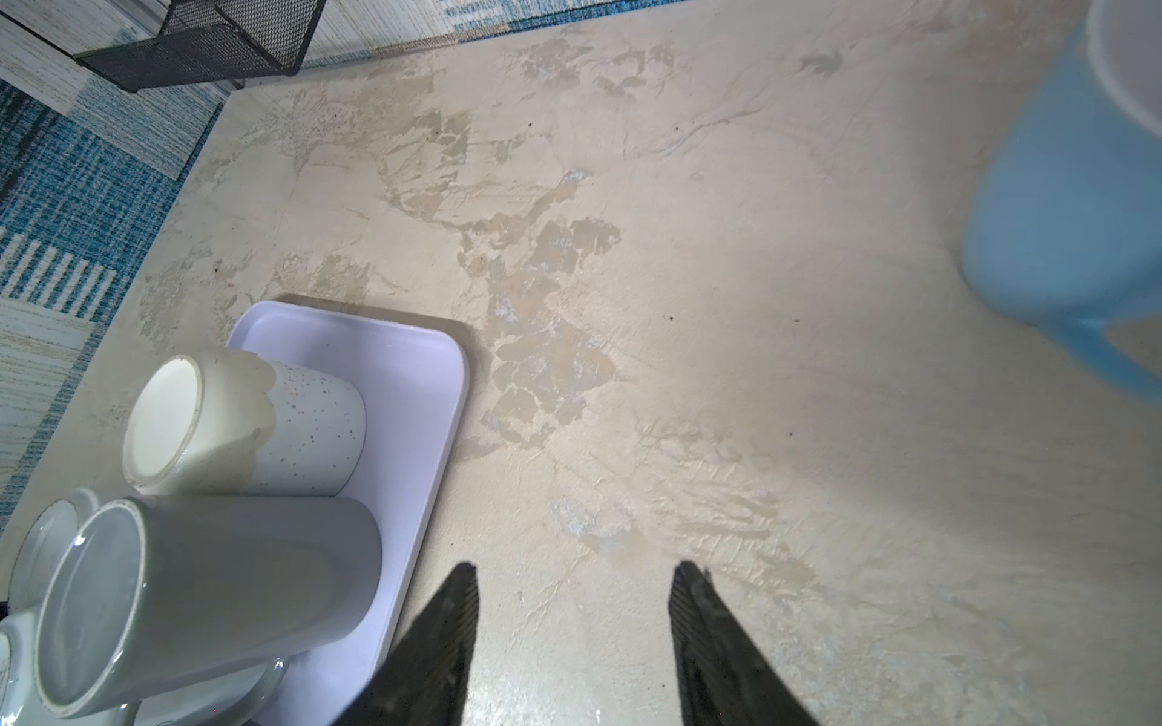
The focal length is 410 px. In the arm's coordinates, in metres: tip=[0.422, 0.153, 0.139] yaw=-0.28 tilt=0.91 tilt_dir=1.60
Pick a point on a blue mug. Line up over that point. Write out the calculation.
Blue mug: at (1047, 250)
Where the gripper would land: (663, 561)
Error right in the image ≈ 0.145 m
Error up in the image ≈ 0.092 m
Image right, in the arm's axes = (cos(yaw), sin(yaw)) = (cos(-0.28), sin(-0.28)) = (0.961, -0.276)
Image up, in the arm's axes = (-sin(yaw), cos(yaw)) = (0.276, 0.961)
Move = error right × image right + error up × image up = 0.145 × (0.961, -0.276) + 0.092 × (0.276, 0.961) = (0.165, 0.048) m
New position = tip + move = (0.422, 0.153) + (0.165, 0.048) = (0.587, 0.201) m
Distance to move = √(0.165² + 0.048²) = 0.172 m
Lined up before the move (within 0.02 m)? 0.172 ≥ 0.02, so no
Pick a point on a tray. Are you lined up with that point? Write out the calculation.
Tray: at (405, 364)
Where the gripper would land: (663, 561)
Error right in the image ≈ -0.171 m
Error up in the image ≈ 0.118 m
Image right, in the arm's axes = (cos(yaw), sin(yaw)) = (cos(-0.28), sin(-0.28)) = (0.961, -0.276)
Image up, in the arm's axes = (-sin(yaw), cos(yaw)) = (0.276, 0.961)
Move = error right × image right + error up × image up = -0.171 × (0.961, -0.276) + 0.118 × (0.276, 0.961) = (-0.132, 0.161) m
New position = tip + move = (0.422, 0.153) + (-0.132, 0.161) = (0.290, 0.314) m
Distance to move = √((-0.132)² + 0.161²) = 0.208 m
Lined up (within 0.02 m)? 0.208 ≥ 0.02, so no
